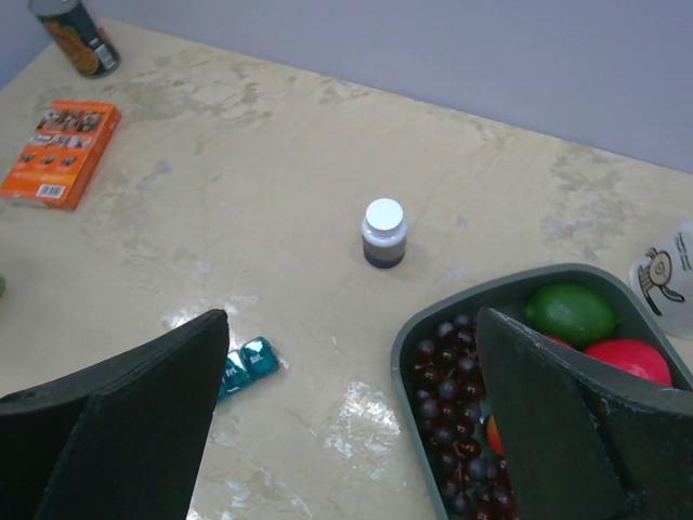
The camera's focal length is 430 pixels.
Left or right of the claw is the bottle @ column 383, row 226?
The bottle @ column 383, row 226? right.

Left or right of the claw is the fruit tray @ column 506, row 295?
The fruit tray @ column 506, row 295? right.

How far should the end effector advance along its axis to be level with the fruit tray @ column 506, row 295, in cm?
Around 18.0 cm forward.

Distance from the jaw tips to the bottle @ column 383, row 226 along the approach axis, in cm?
That'd be 22.8 cm.

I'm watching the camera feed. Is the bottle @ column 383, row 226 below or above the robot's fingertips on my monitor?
In the picture, the bottle @ column 383, row 226 is above the robot's fingertips.

